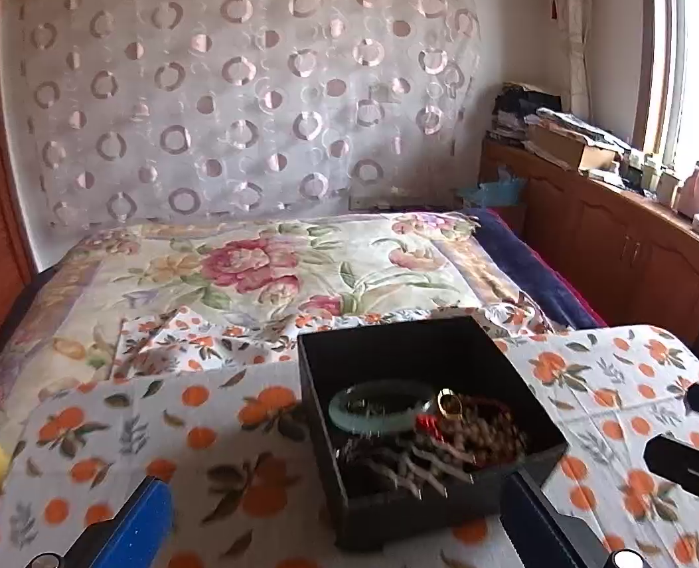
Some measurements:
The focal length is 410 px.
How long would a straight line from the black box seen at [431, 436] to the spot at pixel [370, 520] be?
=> Approx. 2.7 inches
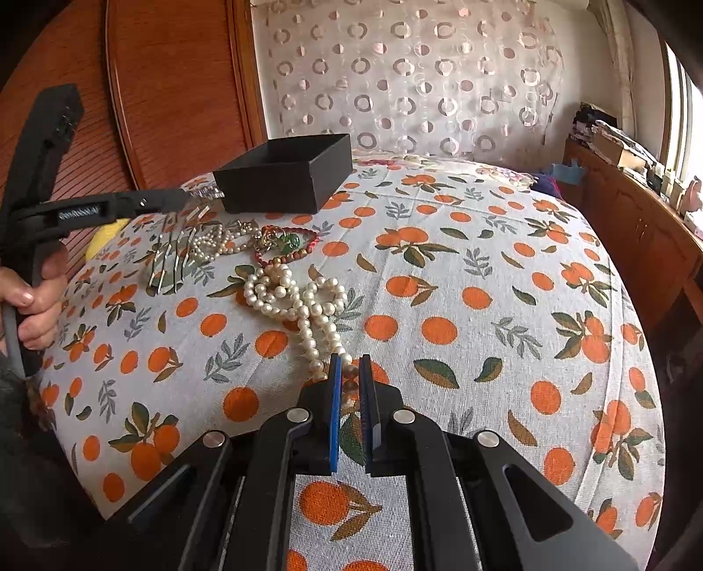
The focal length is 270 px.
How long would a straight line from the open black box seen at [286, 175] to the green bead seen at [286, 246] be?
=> Approx. 3.0 inches
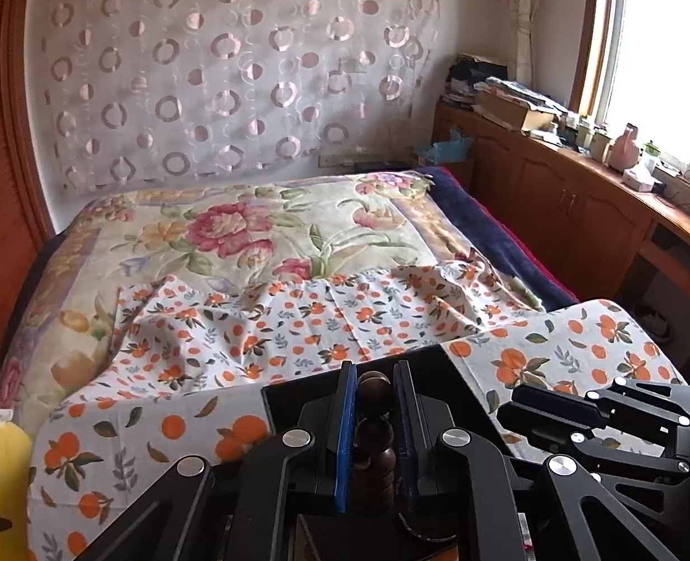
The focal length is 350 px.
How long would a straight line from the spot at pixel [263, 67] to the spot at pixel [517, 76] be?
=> Approx. 56.5 inches
